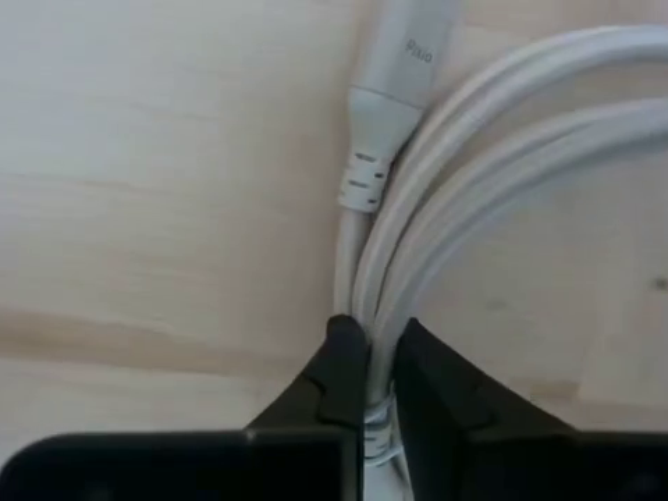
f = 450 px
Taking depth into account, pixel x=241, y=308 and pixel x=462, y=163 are 6.3 cm apart.
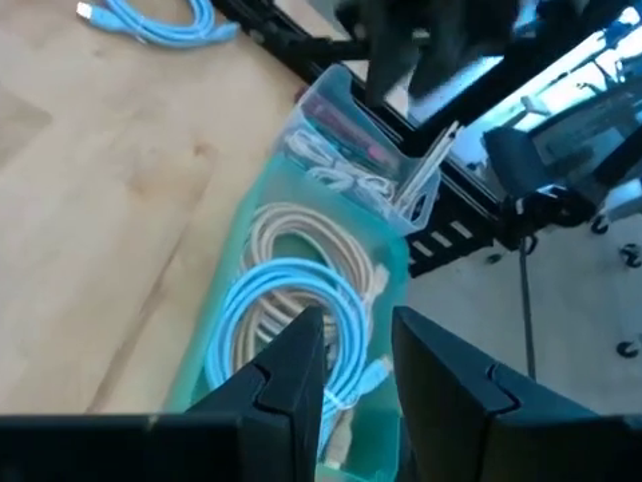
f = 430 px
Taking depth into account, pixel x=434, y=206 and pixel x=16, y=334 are 61.2 cm apart.
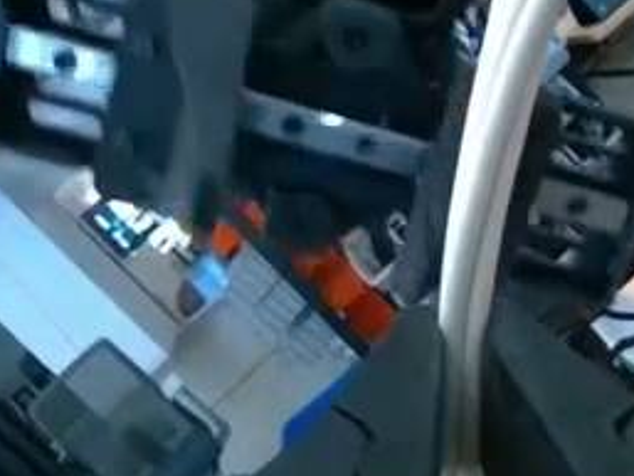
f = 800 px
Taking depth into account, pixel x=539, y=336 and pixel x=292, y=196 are 14.5 cm apart.
